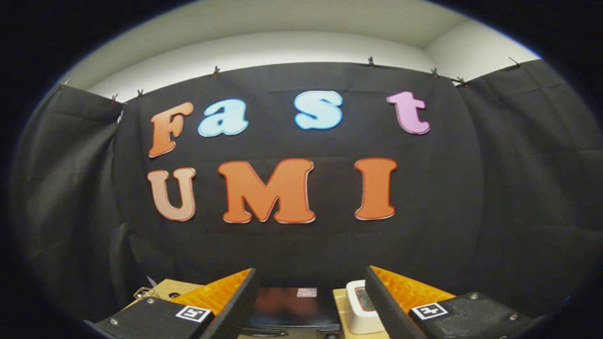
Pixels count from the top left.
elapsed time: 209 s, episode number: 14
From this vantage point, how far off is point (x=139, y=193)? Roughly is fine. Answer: Roughly 88 centimetres.
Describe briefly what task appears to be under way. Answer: No clear task; facing a lettered backdrop
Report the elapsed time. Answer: The elapsed time is 209 s.
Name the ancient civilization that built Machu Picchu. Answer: Machu Picchu was built by the Inca civilization.
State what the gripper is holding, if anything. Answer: Nothing; it's open and empty
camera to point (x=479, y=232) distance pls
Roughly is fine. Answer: Roughly 71 centimetres.
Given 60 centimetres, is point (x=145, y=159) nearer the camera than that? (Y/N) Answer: N.
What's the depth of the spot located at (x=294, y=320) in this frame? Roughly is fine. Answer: Roughly 37 centimetres.
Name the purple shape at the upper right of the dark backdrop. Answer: A letter t
